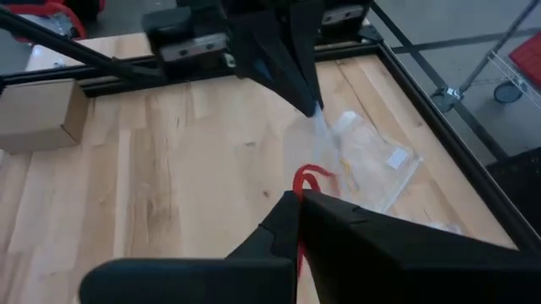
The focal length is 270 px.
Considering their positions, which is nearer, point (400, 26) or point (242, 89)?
point (242, 89)

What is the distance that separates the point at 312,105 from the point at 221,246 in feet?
0.846

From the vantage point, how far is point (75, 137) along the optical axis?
437mm

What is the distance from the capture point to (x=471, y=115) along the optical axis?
4.872 feet

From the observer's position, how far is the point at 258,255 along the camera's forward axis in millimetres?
60

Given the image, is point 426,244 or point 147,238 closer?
point 426,244

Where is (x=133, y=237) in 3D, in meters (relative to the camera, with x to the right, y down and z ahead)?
(-0.187, 0.114, 0.369)

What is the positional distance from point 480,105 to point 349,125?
1.493 metres

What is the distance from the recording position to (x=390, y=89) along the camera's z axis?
21.54 inches

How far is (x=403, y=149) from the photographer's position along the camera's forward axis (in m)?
0.464

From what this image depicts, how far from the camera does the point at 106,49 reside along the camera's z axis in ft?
1.913

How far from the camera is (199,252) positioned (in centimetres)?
36.2

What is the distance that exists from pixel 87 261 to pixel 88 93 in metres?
0.309

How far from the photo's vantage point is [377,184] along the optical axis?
42.6cm

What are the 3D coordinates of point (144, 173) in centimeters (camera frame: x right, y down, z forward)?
(-19.7, 3.1, 42.4)

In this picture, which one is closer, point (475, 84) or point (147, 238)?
point (147, 238)

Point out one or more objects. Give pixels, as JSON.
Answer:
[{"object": "red rubber band", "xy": [308, 176]}]

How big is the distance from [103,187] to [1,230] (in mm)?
131
